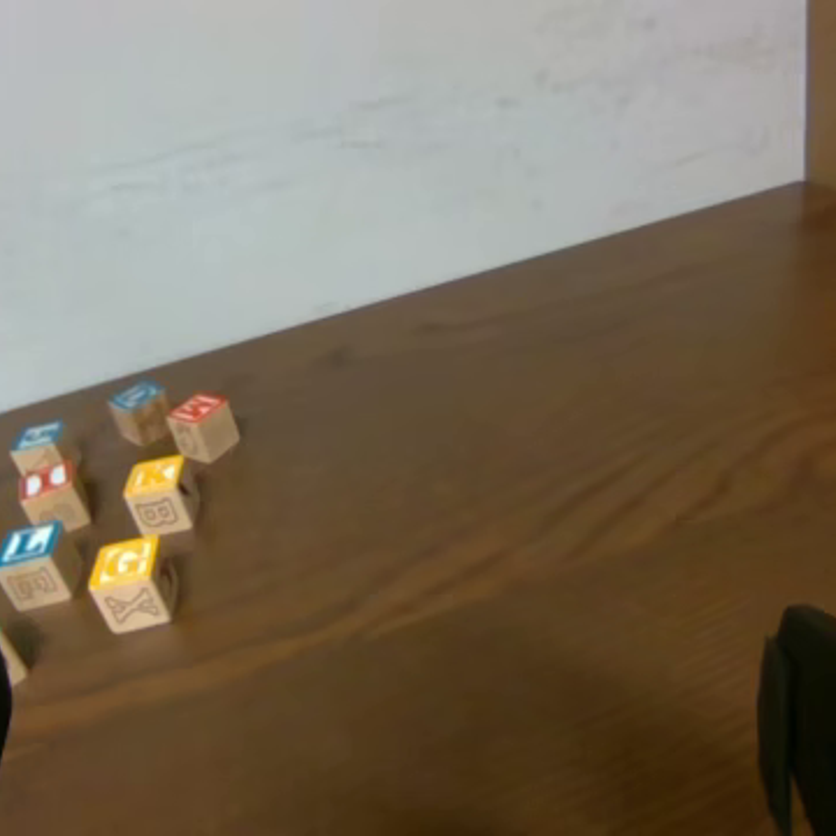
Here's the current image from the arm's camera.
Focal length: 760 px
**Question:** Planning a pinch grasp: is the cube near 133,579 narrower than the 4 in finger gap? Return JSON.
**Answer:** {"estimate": true}

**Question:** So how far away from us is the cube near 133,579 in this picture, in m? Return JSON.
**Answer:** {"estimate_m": 0.342}

